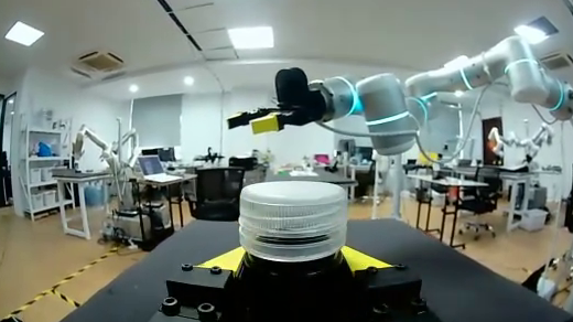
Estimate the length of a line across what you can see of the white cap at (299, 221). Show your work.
Physical size ~ 4.3 cm
Edge pixels: (239, 221), (346, 221)
Size in pixels = 346 - 239 = 107 px
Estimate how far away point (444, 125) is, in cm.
387.5
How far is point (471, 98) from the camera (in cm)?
344.1
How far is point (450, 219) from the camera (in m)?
2.954
